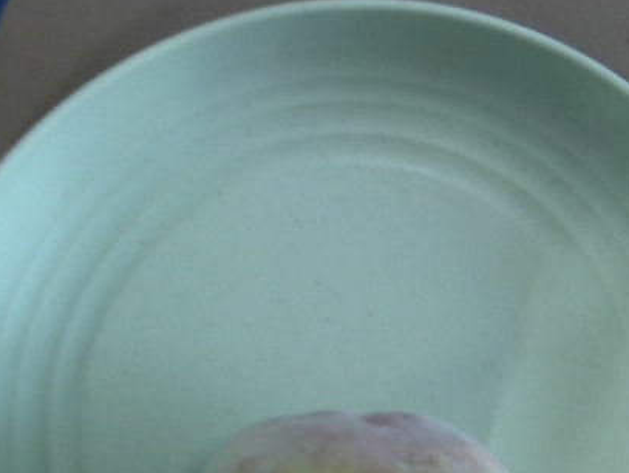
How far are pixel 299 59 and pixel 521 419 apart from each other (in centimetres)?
11.6

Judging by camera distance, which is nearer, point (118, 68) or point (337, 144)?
point (118, 68)

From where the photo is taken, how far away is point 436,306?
7.91 inches

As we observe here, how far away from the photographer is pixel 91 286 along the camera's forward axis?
0.19m

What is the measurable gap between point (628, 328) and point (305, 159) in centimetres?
10.0

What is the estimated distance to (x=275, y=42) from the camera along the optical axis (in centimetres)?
17.4

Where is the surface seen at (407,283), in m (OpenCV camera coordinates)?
(0.026, 0.013, 0.200)

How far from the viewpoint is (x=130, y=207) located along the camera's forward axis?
0.19 metres

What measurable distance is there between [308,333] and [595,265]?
81mm

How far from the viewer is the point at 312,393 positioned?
200 millimetres

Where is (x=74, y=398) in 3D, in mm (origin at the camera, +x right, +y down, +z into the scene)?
(-65, 43, 194)

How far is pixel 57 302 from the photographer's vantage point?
0.19 meters

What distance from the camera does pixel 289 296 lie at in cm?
19.8

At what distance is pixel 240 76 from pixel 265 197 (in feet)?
0.11

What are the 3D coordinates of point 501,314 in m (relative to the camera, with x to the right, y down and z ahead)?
(0.052, 0.022, 0.202)

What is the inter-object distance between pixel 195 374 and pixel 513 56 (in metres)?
0.12

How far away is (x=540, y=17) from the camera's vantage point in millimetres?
203

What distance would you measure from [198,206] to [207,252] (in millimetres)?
13

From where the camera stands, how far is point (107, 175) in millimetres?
183

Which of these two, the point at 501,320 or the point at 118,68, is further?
the point at 501,320
